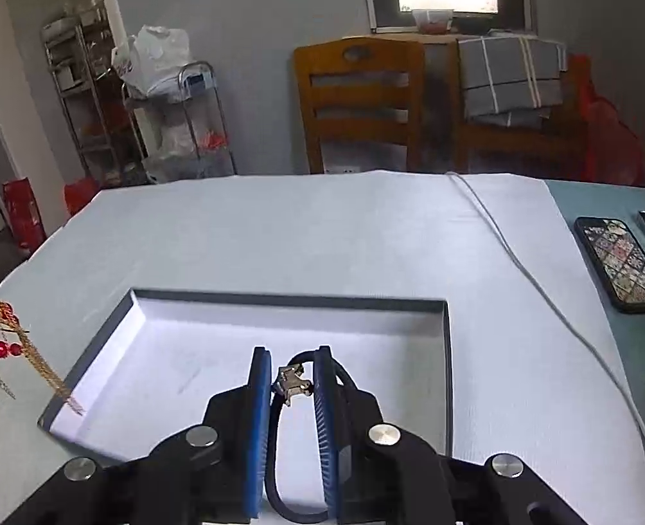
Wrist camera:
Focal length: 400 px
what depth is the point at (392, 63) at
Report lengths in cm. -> 103.2 cm
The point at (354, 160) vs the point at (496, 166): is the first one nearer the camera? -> No
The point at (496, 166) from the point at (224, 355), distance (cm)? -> 102.7 cm
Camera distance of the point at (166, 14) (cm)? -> 111.7 cm
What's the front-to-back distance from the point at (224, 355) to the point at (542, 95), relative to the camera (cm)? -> 55.4 cm
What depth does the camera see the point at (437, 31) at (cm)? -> 100.9 cm
